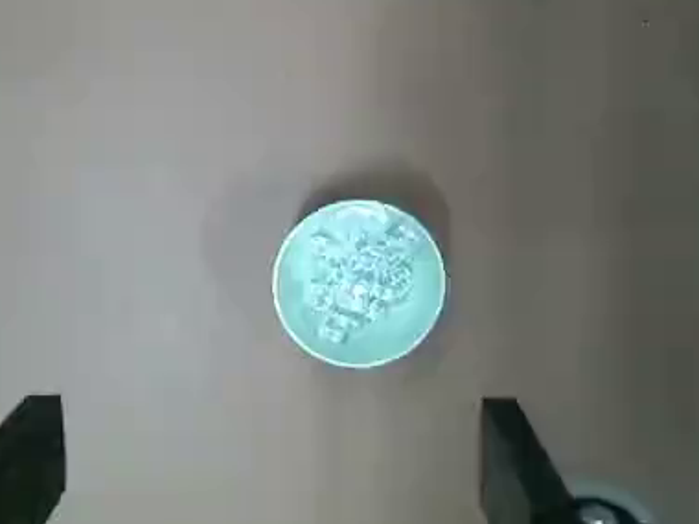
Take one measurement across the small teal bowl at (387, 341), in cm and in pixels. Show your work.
Physical span: about 13.8 cm
Edge pixels: (273, 284), (446, 284)
Span in pixels = 446 - 273 = 173 px
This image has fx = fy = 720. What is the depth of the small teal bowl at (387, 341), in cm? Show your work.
Depth = focal length * physical span / span in pixels = 720 * 13.8 / 173 = 57.4 cm
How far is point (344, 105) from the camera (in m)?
0.592
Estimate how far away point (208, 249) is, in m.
0.605
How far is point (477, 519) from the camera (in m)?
0.632
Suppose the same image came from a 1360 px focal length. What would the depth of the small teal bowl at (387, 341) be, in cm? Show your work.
Depth = focal length * physical span / span in pixels = 1360 * 13.8 / 173 = 108.5 cm
